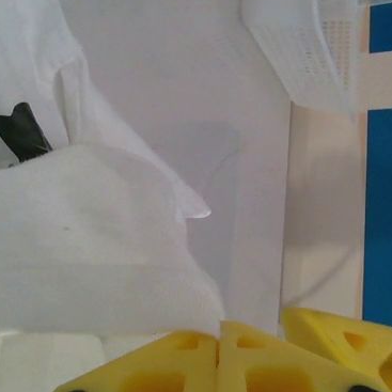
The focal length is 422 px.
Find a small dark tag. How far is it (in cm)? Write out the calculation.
Pixel: (18, 132)
Endpoints: (3, 141), (36, 123)
Size in pixels = √((36 − 3)² + (141 − 123)²) = 38 px
Real size ≈ 1.7 cm
Distance from the camera = focal length × real size ÷ size in pixels = 422 × 1.7 ÷ 38 = 18.9 cm
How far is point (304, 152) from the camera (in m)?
0.795
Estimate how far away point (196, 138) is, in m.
0.425
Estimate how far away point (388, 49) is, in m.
0.768
